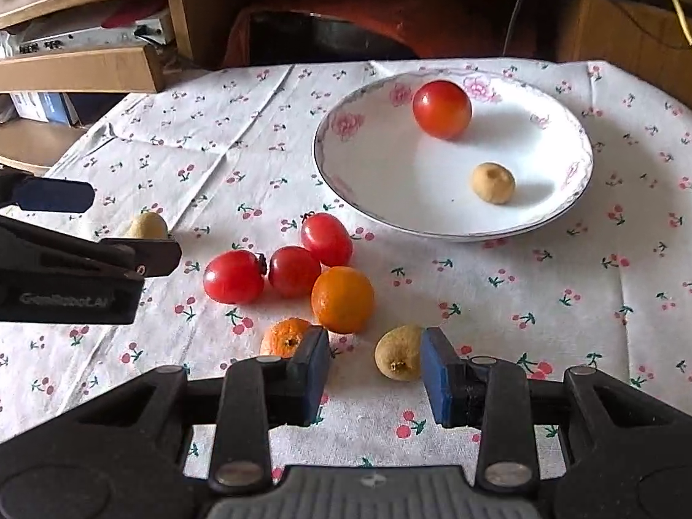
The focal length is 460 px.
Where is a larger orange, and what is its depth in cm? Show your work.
Location: (342, 300)
Opposite edges: (342, 266), (342, 334)
Span in pixels = 334 - 266 = 68 px
Physical span ≈ 3.4 cm
Distance from the camera = focal length * physical span / span in pixels = 460 * 3.4 / 68 = 23.0 cm
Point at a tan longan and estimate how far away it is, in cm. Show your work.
Location: (399, 351)
Opposite edges: (396, 380), (399, 326)
Span in pixels = sqrt((399 - 396)^2 + (380 - 326)^2) = 54 px
Physical span ≈ 2.5 cm
Distance from the camera = focal length * physical span / span in pixels = 460 * 2.5 / 54 = 21.3 cm
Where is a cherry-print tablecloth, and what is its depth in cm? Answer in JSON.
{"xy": [584, 296], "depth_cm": 23.6}
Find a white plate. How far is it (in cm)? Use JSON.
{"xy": [369, 173], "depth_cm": 30.8}
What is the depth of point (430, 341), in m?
0.12
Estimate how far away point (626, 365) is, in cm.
20.4
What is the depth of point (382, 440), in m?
0.20
